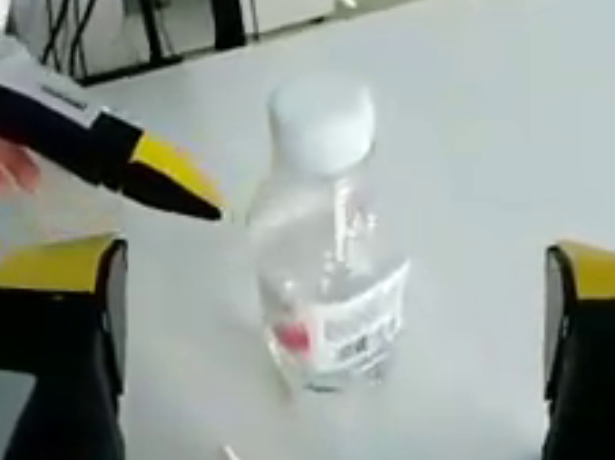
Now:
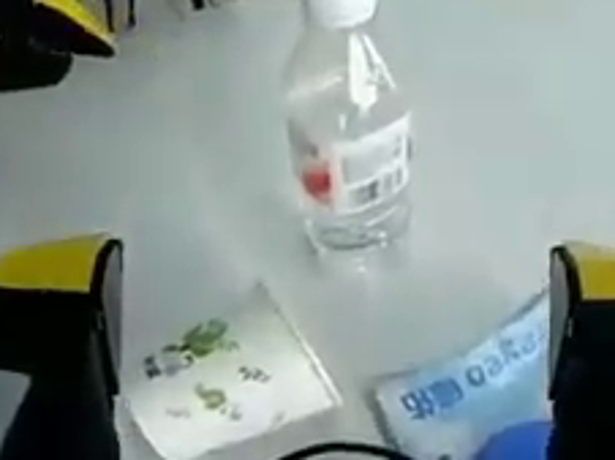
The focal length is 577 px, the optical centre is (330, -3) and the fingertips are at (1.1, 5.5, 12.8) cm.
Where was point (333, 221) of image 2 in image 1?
[312, 372]
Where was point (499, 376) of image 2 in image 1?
out of view
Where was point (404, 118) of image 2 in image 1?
[398, 272]
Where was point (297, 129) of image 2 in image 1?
[270, 288]
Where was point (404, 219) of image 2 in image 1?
[394, 355]
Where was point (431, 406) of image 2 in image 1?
out of view
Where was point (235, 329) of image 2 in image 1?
out of view
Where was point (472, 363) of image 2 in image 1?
out of view
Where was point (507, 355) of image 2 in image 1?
out of view
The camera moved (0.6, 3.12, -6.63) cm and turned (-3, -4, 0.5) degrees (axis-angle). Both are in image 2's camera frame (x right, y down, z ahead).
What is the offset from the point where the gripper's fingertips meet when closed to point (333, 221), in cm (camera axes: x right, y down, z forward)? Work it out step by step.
Same point in image 1: (312, 372)
Lens distortion: too large to triangulate
Depth by eye ~ 27.6 cm
Right of the camera ~ 0.2 cm
Down from the camera ~ 11.4 cm
From the fingertips = (right, down, depth) - fingertips = (0.2, 11.4, 27.6) - (1.1, 5.5, 12.8) = (-0.9, 5.9, 14.8) cm
If I closed now, would that point be between the fingertips? no
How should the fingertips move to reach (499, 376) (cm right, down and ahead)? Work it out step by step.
Same point in image 1: out of view, so can't triangulate
Depth by eye ~ 21.8 cm
Right of the camera ~ 7.9 cm
Down from the camera ~ 17.8 cm
From the fingertips = (right, down, depth) - fingertips = (7.9, 17.8, 21.8) - (1.1, 5.5, 12.8) = (6.8, 12.3, 9.0) cm
If I closed now, would that point be between the fingertips? no
